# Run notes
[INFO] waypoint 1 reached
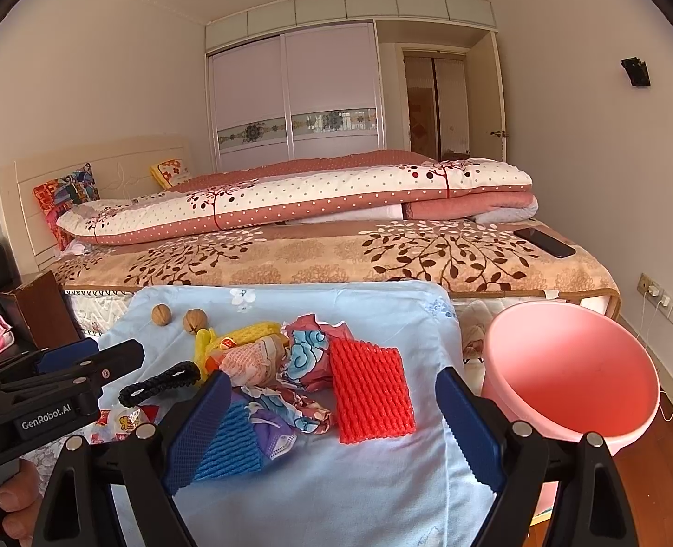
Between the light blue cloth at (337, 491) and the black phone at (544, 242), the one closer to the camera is the light blue cloth.
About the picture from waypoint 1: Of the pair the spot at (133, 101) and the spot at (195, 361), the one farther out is the spot at (133, 101).
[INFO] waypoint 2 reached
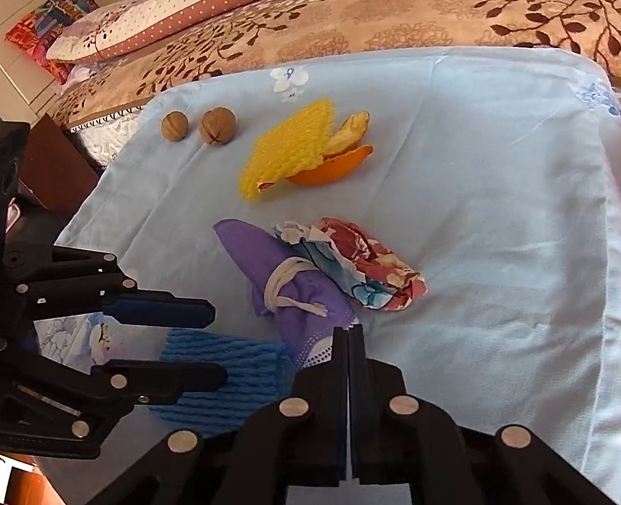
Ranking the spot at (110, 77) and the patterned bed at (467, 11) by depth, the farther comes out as the spot at (110, 77).
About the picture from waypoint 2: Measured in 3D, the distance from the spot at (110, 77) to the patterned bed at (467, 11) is 33.3 in.
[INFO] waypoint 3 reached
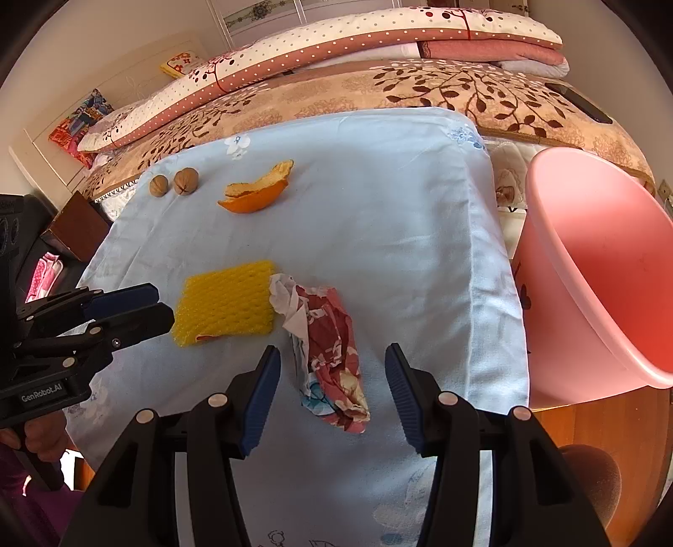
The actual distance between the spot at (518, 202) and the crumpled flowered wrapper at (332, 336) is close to 17.7 in.
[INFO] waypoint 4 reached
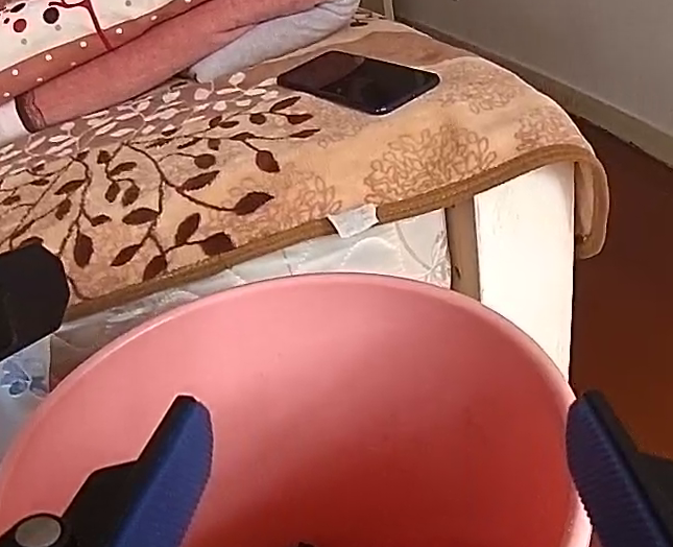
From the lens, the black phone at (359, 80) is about 21.2 in away.
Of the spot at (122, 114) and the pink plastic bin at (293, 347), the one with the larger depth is the spot at (122, 114).
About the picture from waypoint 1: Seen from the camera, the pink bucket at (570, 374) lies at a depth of 11.0 in.
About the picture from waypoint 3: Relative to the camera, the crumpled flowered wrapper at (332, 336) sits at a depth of 4.6 in.
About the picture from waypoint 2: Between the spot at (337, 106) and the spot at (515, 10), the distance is 9.7 in.
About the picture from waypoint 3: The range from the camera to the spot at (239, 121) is 14.8 in.
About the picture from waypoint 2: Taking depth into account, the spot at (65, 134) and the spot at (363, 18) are 35.1 in apart.
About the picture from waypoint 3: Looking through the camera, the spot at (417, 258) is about 6.2 in away.
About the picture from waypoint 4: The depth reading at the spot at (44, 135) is 23.9 in.
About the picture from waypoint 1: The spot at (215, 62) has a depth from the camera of 88.1 in.
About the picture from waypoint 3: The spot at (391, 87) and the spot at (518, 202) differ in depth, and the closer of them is the spot at (391, 87).
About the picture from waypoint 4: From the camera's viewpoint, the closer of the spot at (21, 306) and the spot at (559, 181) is the spot at (21, 306).
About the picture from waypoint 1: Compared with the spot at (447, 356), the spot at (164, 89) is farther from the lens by 56.1 in.
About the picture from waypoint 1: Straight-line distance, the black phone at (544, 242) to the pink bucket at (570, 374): 13.0 in.
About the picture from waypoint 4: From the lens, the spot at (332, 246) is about 18.9 in away.
